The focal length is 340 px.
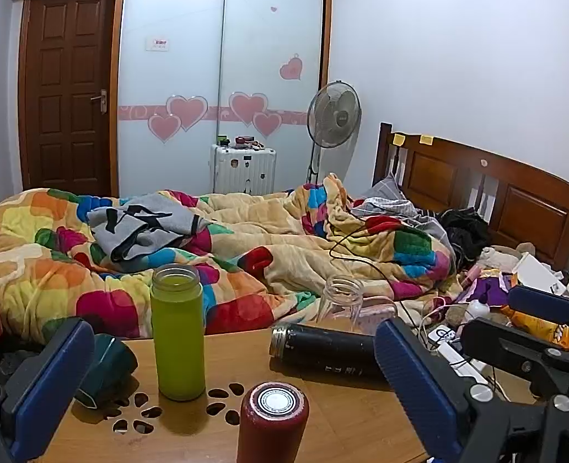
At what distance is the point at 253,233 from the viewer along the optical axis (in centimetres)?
107.2

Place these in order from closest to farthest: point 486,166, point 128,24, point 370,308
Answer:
point 370,308
point 486,166
point 128,24

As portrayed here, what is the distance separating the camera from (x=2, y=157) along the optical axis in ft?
6.422

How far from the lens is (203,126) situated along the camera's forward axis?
2.242 metres

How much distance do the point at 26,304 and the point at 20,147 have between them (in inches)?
97.61

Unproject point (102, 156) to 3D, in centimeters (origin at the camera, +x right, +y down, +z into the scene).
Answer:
(-151.2, -63.4, 250.5)

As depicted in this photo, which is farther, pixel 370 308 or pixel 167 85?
pixel 167 85

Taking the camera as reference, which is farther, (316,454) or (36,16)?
(36,16)

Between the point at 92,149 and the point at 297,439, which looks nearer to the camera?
the point at 297,439

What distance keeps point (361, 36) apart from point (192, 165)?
58.91 inches

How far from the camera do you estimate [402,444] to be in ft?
1.187

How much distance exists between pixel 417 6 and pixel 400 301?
1.579 m

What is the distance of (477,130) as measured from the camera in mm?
1324

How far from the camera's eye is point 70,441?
0.286 meters

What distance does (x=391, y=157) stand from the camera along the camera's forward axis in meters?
1.858

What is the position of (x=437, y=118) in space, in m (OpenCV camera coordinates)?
(0.795, -0.560, 1.539)

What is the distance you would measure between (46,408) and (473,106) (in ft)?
5.552

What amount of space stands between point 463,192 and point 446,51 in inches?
27.78

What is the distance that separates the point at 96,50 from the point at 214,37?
1062 mm

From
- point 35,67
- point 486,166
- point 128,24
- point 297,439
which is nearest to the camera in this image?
point 297,439

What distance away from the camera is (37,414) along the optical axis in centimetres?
6.3

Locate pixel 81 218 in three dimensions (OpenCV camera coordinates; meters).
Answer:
(-0.709, -0.043, 1.044)

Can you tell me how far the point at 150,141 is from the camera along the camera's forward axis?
2.140 meters
